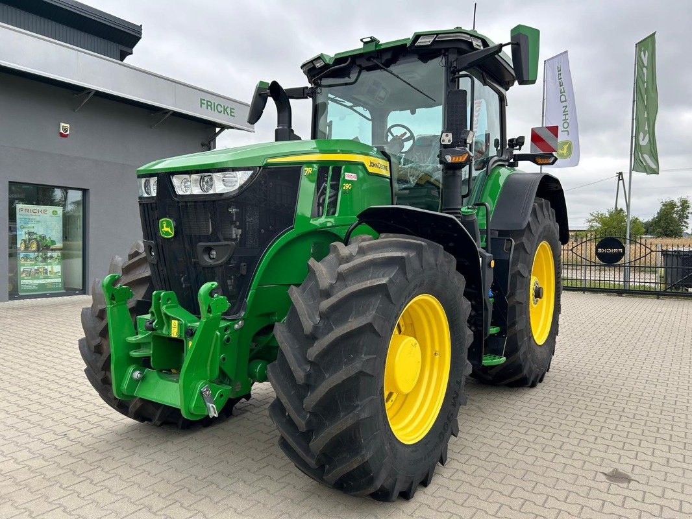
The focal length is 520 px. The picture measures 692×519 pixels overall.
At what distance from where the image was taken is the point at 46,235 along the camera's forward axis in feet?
34.3

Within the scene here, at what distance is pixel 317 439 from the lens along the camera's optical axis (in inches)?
90.0

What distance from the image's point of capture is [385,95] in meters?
3.77

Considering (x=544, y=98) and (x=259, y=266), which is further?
(x=544, y=98)

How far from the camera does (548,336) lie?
16.5 feet

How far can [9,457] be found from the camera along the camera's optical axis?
320 centimetres

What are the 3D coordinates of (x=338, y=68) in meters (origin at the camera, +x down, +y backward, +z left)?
(-1.42, -3.83, 0.06)

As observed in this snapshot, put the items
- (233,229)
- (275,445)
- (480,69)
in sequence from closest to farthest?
1. (233,229)
2. (275,445)
3. (480,69)

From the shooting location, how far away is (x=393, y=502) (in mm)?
2602

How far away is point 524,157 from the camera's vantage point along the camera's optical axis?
5023 mm

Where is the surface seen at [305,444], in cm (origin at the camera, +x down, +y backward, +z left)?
(84, -236, 19)

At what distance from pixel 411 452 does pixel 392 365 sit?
450mm

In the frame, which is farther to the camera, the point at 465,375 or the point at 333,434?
the point at 465,375

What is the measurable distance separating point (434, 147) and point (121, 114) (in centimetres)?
974

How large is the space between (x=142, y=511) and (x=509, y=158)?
407cm

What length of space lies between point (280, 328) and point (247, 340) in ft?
1.59

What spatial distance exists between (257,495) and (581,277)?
48.5 feet

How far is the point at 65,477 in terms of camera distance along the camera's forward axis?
2924mm

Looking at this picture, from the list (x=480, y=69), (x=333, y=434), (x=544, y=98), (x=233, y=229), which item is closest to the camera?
(x=333, y=434)

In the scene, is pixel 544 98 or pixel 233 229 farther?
pixel 544 98

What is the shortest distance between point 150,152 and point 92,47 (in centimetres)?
579

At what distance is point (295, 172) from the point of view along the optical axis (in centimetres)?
285

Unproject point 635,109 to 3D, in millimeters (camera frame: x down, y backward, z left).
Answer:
(-3709, -12742, -7137)
